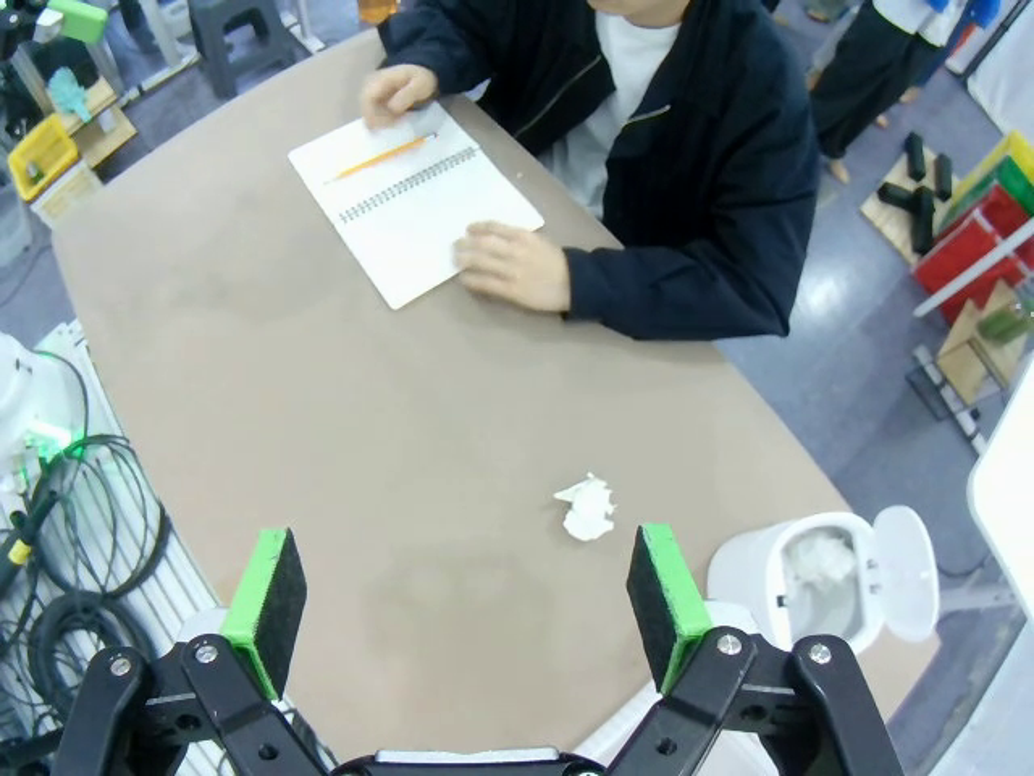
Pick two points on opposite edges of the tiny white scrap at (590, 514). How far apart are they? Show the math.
Physical span: about 5.7 cm
Edges: (573, 485), (603, 534)
Span in pixels = sqrt((603 - 573)^2 + (534 - 485)^2) = 57 px
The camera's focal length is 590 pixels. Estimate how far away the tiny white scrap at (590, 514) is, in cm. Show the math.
Depth = focal length * physical span / span in pixels = 590 * 5.7 / 57 = 59.0 cm
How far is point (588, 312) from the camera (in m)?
0.612
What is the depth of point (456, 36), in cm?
67.8
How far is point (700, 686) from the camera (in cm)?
8.3
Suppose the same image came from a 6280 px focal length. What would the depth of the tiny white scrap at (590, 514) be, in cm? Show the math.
Depth = focal length * physical span / span in pixels = 6280 * 5.7 / 57 = 628.0 cm
